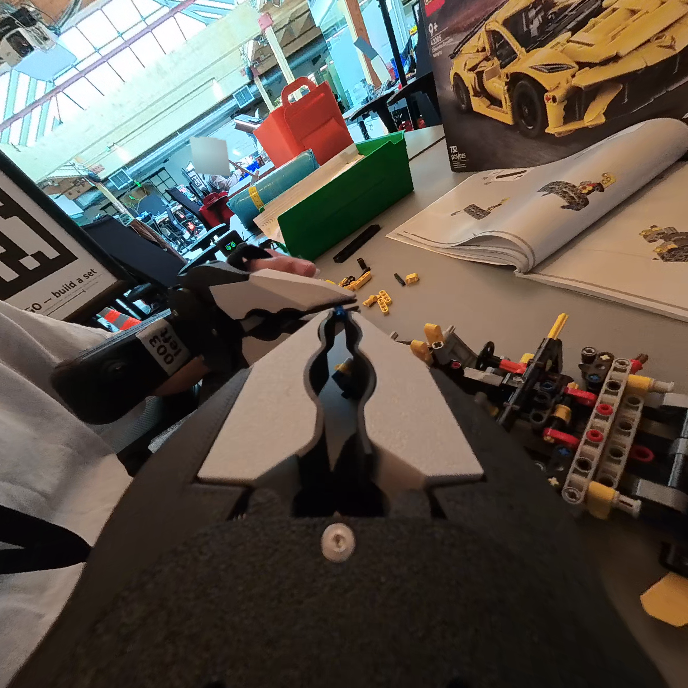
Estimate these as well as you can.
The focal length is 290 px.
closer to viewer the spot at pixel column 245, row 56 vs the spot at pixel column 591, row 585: spot at pixel column 591, row 585
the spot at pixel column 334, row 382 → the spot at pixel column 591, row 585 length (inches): 9.8
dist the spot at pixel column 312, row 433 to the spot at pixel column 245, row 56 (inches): 271.9
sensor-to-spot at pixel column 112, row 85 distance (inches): 172.9
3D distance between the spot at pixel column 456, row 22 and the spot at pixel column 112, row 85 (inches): 254.6
